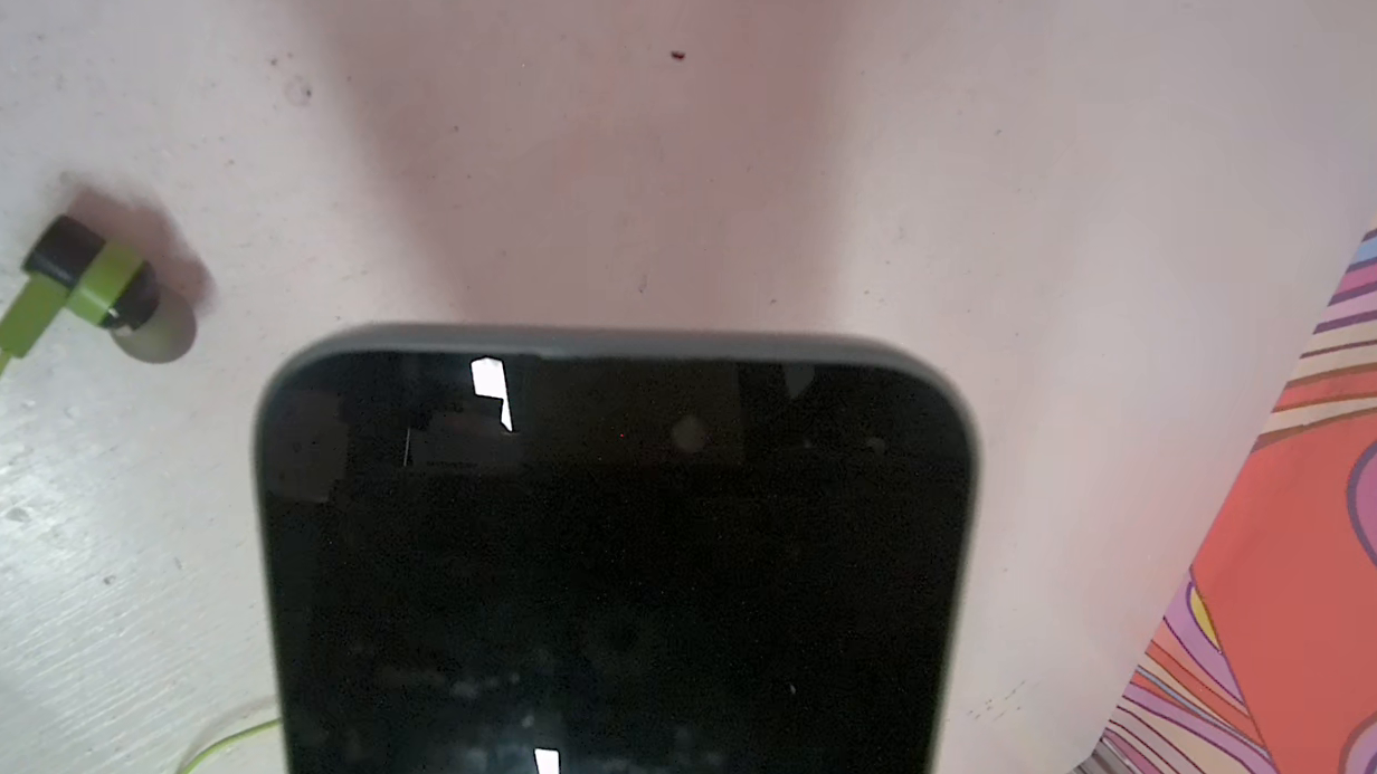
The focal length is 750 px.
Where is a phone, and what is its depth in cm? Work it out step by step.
Location: (614, 553)
Opposite edges: (282, 708), (939, 708)
Apparent size = 939 - 282 = 657 px
True size ≈ 7.0 cm
Distance = focal length × true size / apparent size = 750 × 7.0 / 657 = 8.0 cm
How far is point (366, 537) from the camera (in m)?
0.078
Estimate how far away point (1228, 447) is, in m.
0.410
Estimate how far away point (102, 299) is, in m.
0.110
